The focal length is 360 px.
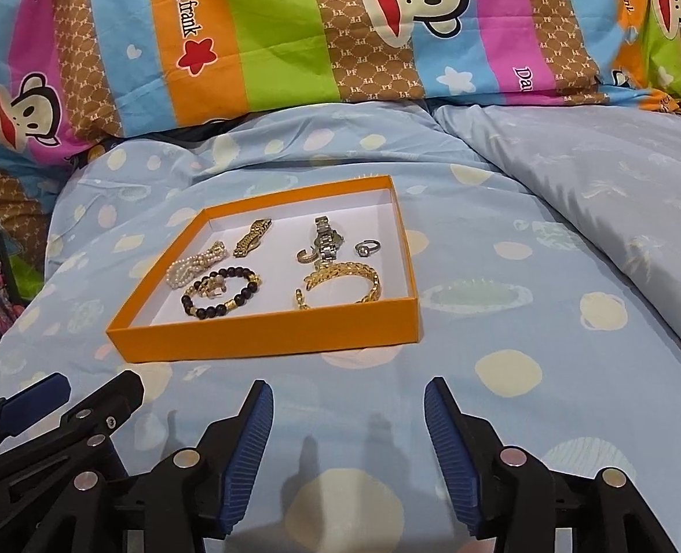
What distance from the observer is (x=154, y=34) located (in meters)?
0.455

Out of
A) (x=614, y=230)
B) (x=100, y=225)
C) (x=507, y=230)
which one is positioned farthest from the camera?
(x=100, y=225)

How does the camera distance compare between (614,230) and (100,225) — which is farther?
(100,225)

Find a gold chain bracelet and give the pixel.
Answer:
(341, 282)

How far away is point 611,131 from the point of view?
38.8 cm

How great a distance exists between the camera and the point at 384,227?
316 millimetres

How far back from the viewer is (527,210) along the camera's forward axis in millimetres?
295

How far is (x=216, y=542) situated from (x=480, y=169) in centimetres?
43.2

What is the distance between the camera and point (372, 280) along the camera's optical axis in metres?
0.251

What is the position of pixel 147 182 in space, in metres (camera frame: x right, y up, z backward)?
(-0.350, 0.175, -0.569)

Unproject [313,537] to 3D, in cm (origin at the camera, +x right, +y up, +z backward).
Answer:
(-1.1, -10.2, -11.4)

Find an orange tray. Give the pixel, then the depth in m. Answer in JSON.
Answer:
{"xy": [266, 340], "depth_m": 0.200}

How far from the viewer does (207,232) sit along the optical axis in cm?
37.3

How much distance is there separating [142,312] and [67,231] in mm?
515

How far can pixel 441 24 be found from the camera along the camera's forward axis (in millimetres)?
494

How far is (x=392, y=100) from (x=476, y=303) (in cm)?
47.4

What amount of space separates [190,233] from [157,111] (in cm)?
36.1

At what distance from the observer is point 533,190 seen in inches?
12.30

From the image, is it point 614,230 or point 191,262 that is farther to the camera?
point 191,262
